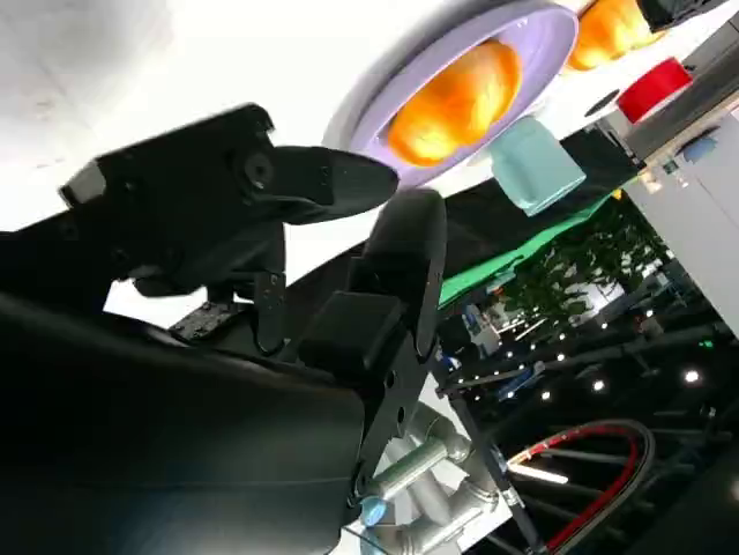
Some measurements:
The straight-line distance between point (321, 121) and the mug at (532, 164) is 12.3in.
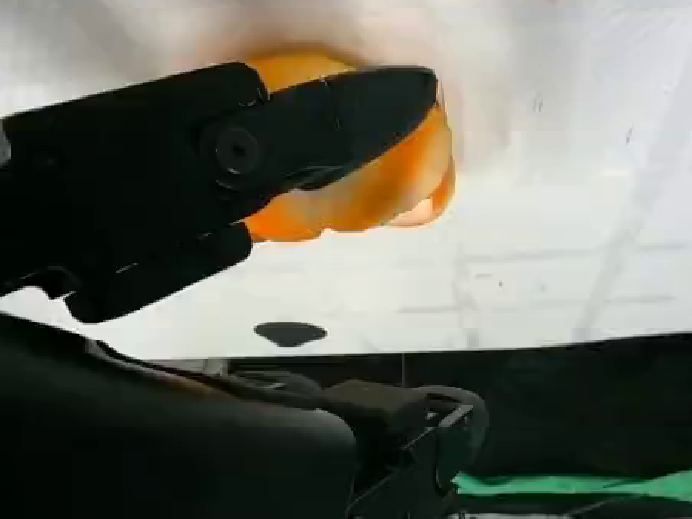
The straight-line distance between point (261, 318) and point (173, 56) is 10.9in.
